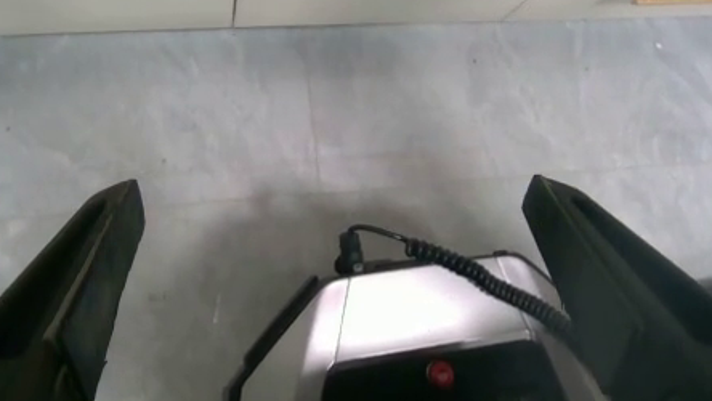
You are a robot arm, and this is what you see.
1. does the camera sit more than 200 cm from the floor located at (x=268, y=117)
Nope.
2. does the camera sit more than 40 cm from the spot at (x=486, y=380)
Yep.
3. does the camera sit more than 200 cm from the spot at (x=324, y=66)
Nope.
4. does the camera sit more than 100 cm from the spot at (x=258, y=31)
Nope.
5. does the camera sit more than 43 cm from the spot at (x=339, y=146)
Yep.
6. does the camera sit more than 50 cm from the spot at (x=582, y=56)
Yep.
